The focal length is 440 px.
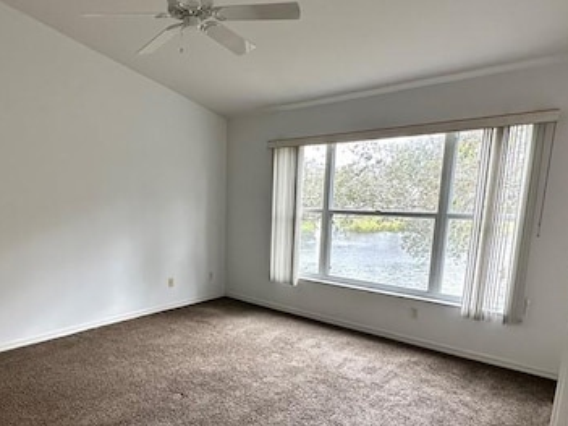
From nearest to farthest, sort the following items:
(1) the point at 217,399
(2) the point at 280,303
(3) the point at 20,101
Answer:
(1) the point at 217,399, (3) the point at 20,101, (2) the point at 280,303

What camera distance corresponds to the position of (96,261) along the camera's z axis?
412 centimetres

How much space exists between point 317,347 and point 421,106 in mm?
2261

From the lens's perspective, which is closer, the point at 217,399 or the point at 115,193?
the point at 217,399

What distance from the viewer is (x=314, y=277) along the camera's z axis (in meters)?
4.96

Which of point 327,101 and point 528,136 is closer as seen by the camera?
point 528,136

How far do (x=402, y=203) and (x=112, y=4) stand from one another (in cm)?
296

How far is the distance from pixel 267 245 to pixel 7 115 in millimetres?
3056

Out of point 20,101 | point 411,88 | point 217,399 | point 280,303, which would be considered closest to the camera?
point 217,399

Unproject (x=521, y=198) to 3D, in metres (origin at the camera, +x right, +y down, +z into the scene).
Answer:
(1.69, -0.06, 3.74)

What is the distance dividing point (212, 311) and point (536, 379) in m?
3.02

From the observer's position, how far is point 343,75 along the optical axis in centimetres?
407

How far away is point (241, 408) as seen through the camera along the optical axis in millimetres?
2763

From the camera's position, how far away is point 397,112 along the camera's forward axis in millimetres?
4334

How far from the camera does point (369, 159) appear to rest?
4612 mm

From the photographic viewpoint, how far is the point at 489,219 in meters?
3.83

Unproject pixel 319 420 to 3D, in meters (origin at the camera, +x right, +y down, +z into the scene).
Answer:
(0.21, 1.31, 2.72)

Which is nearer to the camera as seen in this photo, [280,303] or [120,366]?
[120,366]

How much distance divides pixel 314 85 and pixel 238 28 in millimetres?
1133

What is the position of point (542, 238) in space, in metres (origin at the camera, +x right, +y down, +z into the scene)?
(1.83, 0.23, 3.70)

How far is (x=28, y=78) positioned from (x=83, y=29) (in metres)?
0.61

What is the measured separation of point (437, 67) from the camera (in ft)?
12.7

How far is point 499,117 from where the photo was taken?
3789mm
